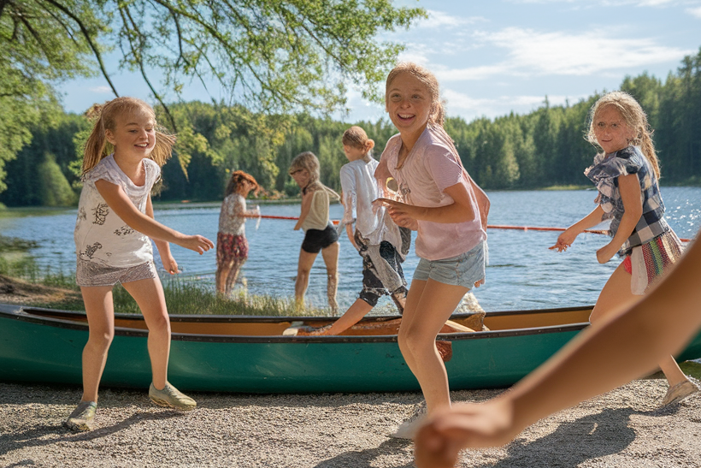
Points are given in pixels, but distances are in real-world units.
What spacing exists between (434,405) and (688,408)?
1.88 m

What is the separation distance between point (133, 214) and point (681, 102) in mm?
80279

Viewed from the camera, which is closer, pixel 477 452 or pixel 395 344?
pixel 477 452

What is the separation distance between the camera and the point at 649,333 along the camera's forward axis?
125cm

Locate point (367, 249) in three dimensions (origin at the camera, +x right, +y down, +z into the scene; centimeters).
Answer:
(16, 14, 726)

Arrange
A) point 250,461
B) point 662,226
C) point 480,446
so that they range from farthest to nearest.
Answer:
point 662,226 > point 250,461 > point 480,446

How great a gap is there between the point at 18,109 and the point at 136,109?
55.8 feet

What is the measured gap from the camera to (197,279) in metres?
14.8

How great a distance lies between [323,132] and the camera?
15.8 metres

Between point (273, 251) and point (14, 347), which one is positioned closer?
point (14, 347)

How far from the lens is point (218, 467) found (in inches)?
156

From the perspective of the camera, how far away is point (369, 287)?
6997 mm

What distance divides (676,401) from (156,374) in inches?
131

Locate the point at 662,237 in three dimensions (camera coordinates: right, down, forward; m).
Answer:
(2.03, 0.03, 4.92)

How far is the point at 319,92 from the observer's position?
46.3 ft

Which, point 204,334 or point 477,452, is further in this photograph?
point 204,334

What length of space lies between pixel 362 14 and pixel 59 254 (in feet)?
50.8

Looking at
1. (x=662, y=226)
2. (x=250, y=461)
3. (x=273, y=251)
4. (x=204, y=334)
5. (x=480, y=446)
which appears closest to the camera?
(x=480, y=446)

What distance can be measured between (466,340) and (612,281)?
1098 mm

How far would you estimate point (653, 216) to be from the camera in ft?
16.3

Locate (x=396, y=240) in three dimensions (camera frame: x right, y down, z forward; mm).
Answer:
(421, 61, 7116)

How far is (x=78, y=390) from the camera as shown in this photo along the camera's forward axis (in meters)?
5.80

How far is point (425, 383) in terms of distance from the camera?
4.13 metres
